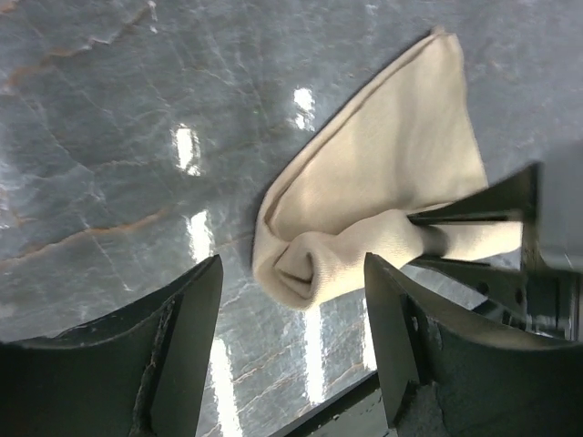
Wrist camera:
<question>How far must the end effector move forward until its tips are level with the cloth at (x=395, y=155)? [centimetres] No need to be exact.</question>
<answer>Roughly 12 cm.</answer>
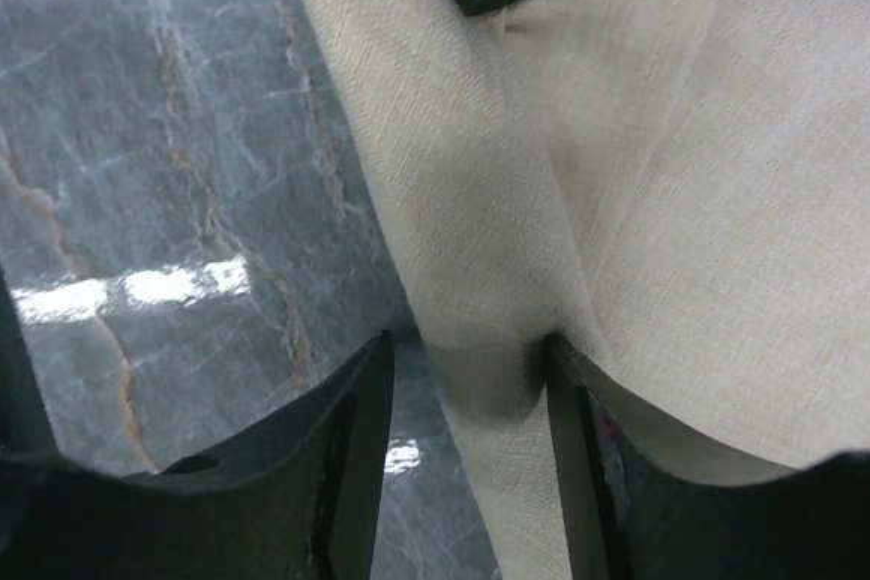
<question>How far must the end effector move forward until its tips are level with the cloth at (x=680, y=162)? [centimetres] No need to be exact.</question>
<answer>Roughly 4 cm.</answer>
